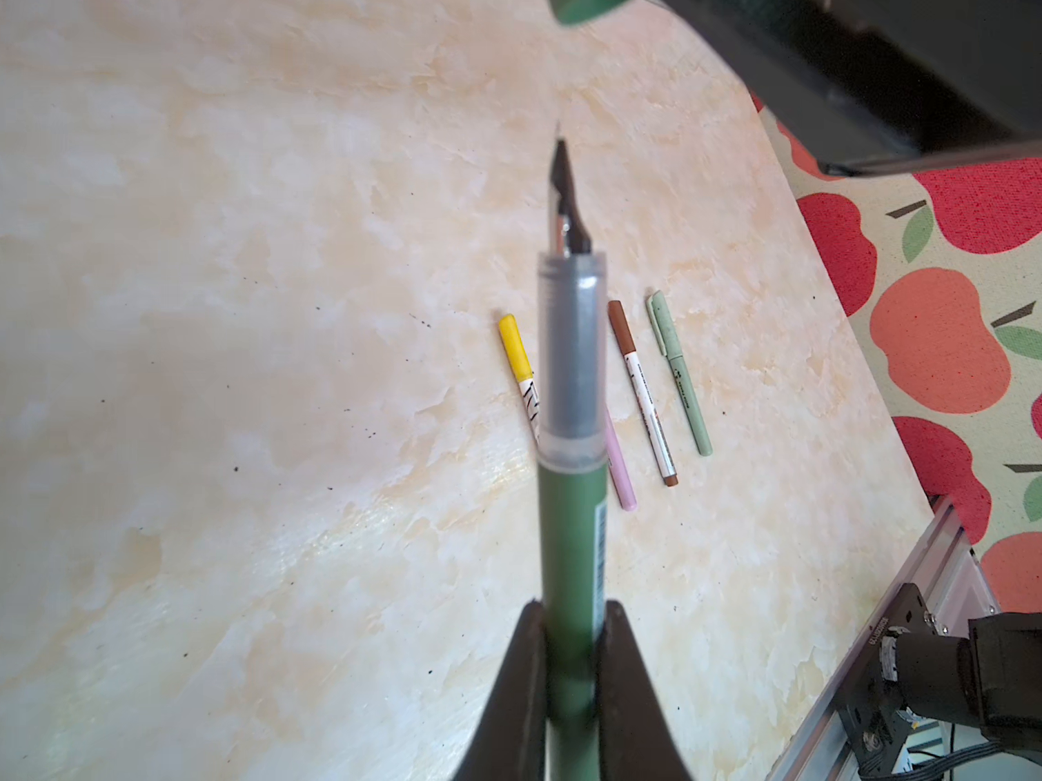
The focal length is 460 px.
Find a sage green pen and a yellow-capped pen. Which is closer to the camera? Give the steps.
Sage green pen: pixel (660, 317), depth ≈ 40.1 cm
Yellow-capped pen: pixel (513, 345), depth ≈ 30.3 cm
Comparison: 30.3 < 40.1
Closer to the camera: yellow-capped pen
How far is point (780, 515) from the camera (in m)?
0.424
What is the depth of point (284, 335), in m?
0.239
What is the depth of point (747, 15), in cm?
6.6
